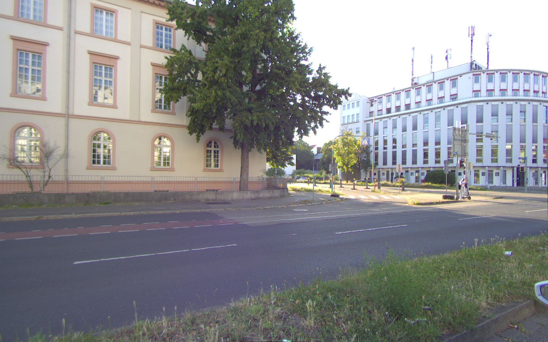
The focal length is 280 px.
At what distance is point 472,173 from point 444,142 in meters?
7.54

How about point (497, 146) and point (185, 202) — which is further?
point (497, 146)

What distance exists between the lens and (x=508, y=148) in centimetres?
5199

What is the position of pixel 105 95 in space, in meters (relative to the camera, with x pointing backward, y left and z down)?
(-17.83, 10.82, -4.71)

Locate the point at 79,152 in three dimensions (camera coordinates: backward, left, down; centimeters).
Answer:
(-1693, 1182, -120)

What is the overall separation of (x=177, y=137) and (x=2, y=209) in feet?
33.2

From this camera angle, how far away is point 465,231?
7.78m

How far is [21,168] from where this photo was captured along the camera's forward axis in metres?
15.6

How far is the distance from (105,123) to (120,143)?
1.44 metres

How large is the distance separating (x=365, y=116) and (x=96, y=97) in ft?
214

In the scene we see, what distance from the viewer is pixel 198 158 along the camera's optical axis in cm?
2038

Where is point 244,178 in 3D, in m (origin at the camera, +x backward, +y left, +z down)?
(-19.14, 2.13, 0.34)

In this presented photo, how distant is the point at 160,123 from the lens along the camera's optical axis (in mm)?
19134

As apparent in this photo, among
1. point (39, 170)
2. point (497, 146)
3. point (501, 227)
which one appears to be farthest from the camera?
point (497, 146)

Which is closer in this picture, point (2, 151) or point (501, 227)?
point (501, 227)

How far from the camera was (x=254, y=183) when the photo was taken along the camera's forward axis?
2260cm

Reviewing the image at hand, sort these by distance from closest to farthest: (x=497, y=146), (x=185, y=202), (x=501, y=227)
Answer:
(x=501, y=227)
(x=185, y=202)
(x=497, y=146)

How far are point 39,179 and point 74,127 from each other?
3.38m

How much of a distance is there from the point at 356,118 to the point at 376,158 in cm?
1280

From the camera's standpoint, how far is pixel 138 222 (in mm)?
9061

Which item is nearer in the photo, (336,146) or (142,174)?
(142,174)

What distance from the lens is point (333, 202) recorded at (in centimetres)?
1791

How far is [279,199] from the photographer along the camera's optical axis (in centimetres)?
1771
